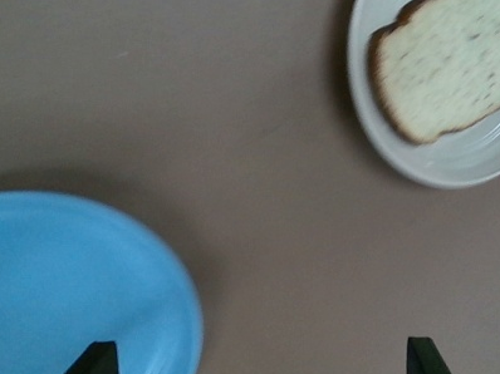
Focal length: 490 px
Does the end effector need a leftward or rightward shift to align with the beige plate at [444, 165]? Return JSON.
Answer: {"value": "right"}
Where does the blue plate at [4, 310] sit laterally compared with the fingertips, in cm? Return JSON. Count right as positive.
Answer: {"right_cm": -16.1}
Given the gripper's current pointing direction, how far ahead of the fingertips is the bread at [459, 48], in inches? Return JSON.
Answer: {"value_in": 7.6}
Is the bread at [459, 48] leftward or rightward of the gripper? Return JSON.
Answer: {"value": "right"}
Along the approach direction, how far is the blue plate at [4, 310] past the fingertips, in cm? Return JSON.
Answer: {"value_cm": 11.6}
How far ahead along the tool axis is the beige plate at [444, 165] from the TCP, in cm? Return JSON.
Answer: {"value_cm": 20.6}
